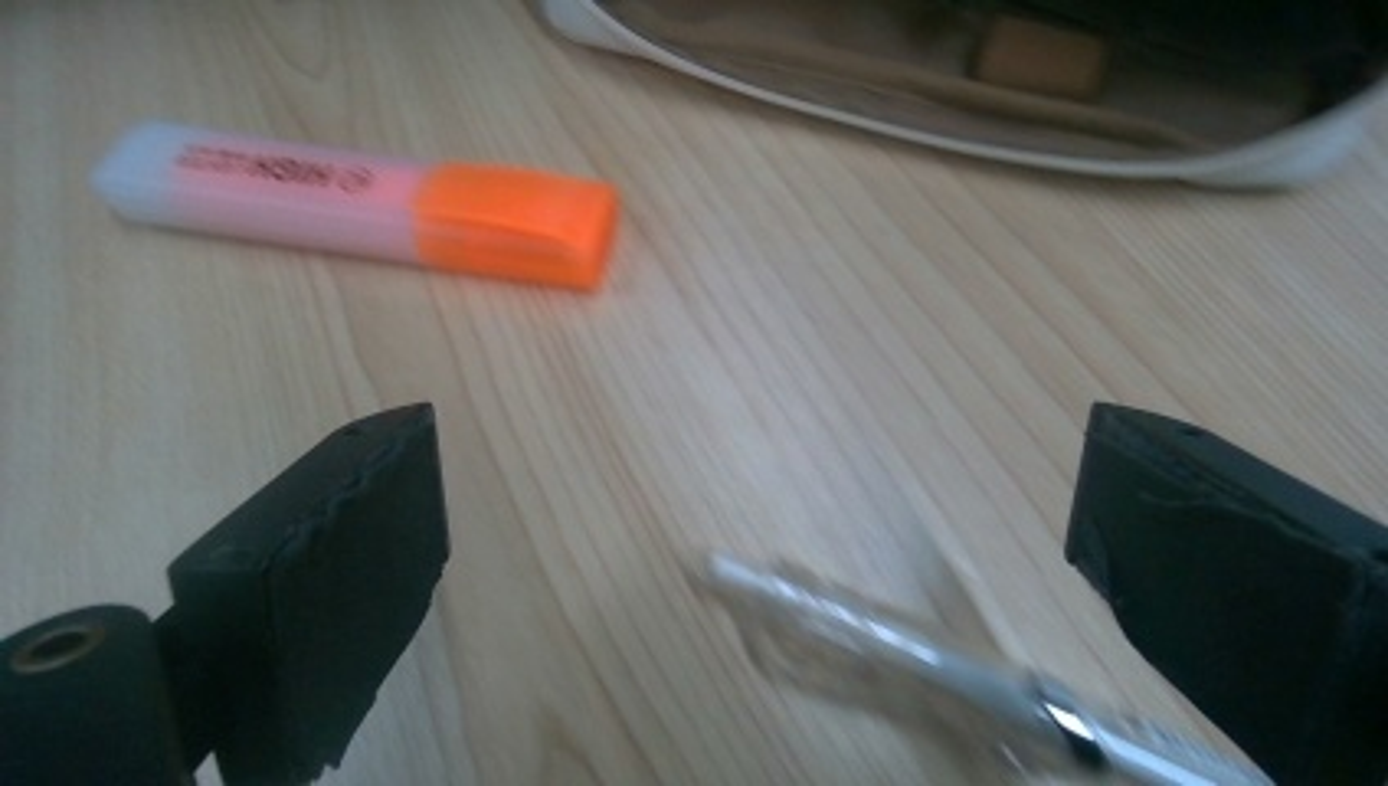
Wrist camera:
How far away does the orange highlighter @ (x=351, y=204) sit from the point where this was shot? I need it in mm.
151 mm
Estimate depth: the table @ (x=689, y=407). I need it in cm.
14.1 cm
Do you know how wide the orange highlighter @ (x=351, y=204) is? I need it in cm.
2.2 cm
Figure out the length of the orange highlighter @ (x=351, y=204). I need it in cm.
11.7 cm
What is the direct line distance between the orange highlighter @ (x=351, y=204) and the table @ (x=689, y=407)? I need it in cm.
8.4 cm
